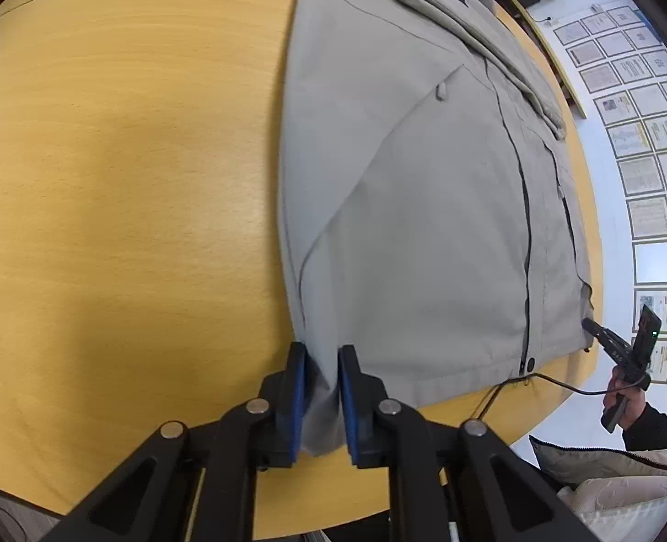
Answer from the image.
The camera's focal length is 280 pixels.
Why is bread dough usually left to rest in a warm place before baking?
The warmth helps the yeast make gas, so the dough rises.
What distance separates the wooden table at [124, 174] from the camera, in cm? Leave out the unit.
9.5
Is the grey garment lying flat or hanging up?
The grey garment is lying flat.
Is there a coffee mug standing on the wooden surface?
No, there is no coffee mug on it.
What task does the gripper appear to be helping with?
It seems to be handling a piece of clothing, perhaps to fold or straighten it.
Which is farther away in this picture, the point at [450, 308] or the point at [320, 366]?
point at [450, 308]
